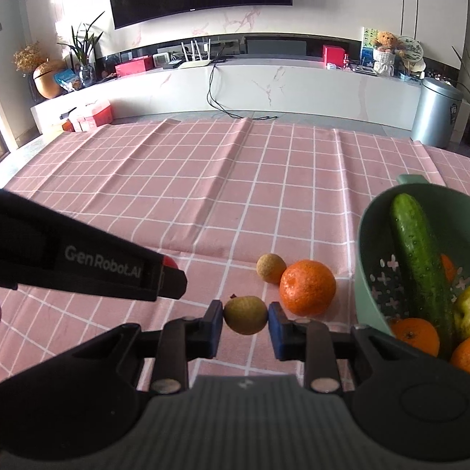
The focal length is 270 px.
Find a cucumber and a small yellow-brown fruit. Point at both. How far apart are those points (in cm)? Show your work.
Cucumber: at (420, 260), depth ≈ 16.9 cm
Small yellow-brown fruit: at (245, 315), depth ≈ 12.7 cm
Gap in the image plane ≈ 13.0 cm
Depth gap = 16.9 − 12.7 = 4.2 cm
Straight-line distance = √(gap in the image plane² + depth gap²) = √(13.0² + 4.2²) = 13.7 cm
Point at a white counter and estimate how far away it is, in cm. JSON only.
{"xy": [286, 87], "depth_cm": 136.8}
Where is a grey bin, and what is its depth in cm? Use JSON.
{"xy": [435, 109], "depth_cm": 102.2}
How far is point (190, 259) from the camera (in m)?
0.263
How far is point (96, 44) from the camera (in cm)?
142.8
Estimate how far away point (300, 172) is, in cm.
35.3
